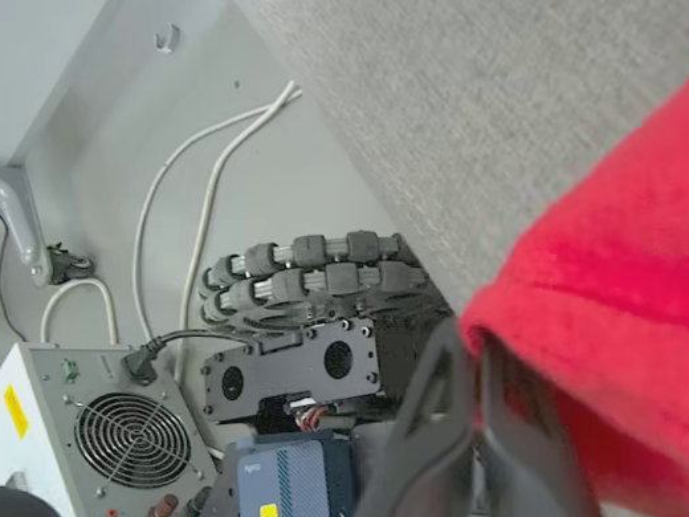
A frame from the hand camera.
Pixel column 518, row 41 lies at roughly 5.4 inches from the camera.
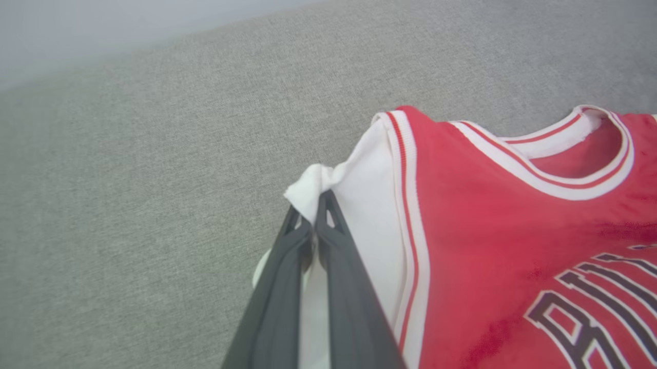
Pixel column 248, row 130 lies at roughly 8.0 inches from the camera.
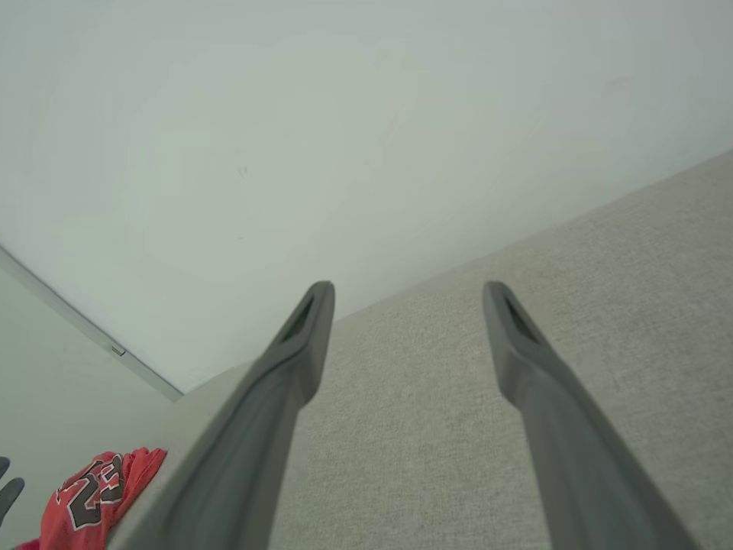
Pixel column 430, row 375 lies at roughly 12.5 inches from the camera.
